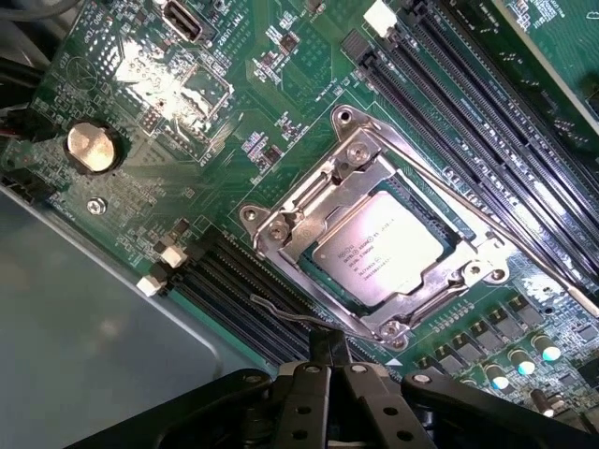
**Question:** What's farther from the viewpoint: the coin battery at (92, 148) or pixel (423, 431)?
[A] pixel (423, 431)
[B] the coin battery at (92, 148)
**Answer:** [B] the coin battery at (92, 148)

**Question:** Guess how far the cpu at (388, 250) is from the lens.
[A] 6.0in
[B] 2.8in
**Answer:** [A] 6.0in

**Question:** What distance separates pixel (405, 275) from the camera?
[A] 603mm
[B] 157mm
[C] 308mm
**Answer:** [B] 157mm

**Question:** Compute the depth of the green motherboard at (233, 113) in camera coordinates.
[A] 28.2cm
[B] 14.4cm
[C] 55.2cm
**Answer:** [B] 14.4cm

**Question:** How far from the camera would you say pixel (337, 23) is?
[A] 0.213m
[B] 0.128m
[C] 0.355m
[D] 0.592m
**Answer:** [B] 0.128m

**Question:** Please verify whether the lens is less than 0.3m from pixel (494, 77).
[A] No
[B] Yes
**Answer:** [B] Yes

